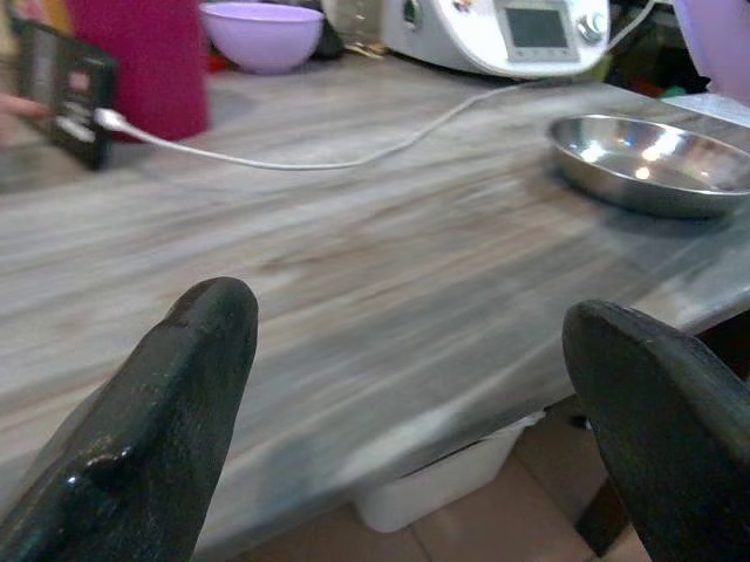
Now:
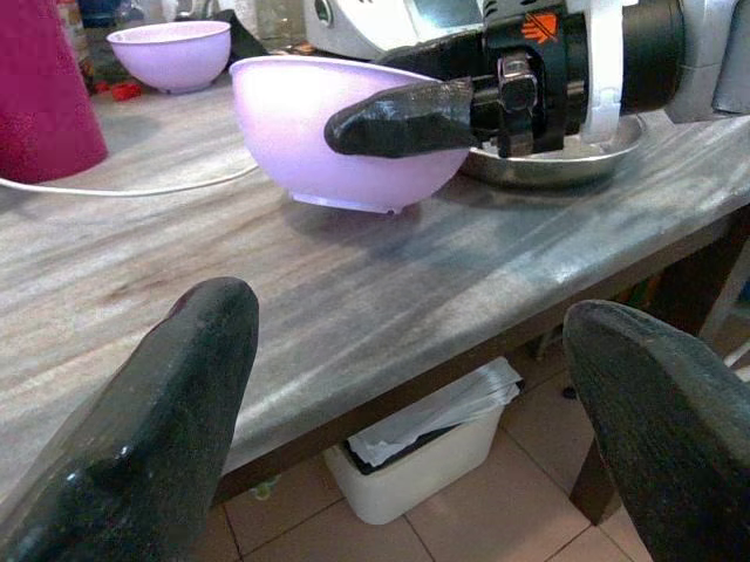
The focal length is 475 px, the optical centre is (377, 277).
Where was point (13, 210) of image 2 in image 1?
[129, 167]
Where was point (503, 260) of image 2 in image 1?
[656, 280]
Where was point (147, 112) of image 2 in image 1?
[235, 88]
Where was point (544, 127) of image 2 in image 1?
moved
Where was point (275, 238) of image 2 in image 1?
[418, 230]
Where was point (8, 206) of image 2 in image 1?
[124, 163]
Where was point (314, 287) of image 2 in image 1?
[477, 284]
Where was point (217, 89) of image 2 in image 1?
[300, 75]
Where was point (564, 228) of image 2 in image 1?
[704, 257]
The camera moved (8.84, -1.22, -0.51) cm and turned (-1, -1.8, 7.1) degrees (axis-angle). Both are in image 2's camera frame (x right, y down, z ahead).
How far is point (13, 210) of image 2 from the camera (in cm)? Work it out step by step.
Same point in image 1: (129, 167)
Lens distortion: small
Without the rotation = (129, 167) rotated by (1, 1.8, -7.1) degrees = (135, 190)
Disparity in x = 135 − 13 = 122 px
Pixels from centre = 135 − 377 = -242 px
Depth = (focal length × move right − pixels from centre × move ahead) ÷ disparity = (475 × 8.84 − (-242) × (-0.51)) ÷ 122 = (4199 − 123.42) ÷ 122 = 4075.58 ÷ 122 = 33.4 cm
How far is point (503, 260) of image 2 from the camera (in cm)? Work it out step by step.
Same point in image 1: (656, 280)
Lens distortion: small
Without the rotation = (656, 280) rotated by (1, 1.8, -7.1) degrees = (674, 236)
Disparity in x = 674 − 503 = 171 px
Pixels from centre = 674 − 377 = 297 px
Depth = (focal length × move right − pixels from centre × move ahead) ÷ disparity = (475 × 8.84 − 297 × (-0.51)) ÷ 171 = (4199 − (-151.47)) ÷ 171 = 4350.47 ÷ 171 = 25.4 cm
